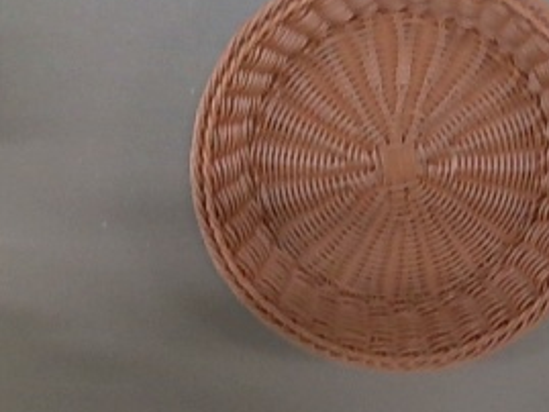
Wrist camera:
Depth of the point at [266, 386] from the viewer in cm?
64.4cm
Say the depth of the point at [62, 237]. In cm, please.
63.3cm
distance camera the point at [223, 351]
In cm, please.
64.1cm
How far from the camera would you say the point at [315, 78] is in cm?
57.5cm
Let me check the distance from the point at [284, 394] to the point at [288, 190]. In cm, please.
17.1cm
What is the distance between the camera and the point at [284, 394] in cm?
64.4cm
